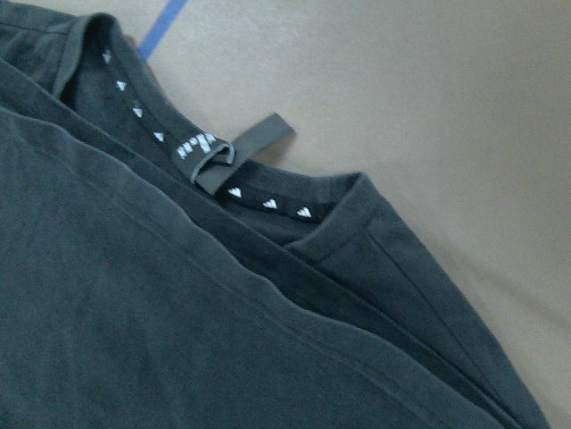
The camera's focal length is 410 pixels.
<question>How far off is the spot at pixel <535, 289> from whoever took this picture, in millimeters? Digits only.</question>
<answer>186</answer>
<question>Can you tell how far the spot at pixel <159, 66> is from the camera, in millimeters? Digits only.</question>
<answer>239</answer>
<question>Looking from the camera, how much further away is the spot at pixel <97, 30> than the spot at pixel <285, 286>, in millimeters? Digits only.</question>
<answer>41</answer>
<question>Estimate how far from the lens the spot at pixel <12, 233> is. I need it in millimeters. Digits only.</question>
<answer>248</answer>
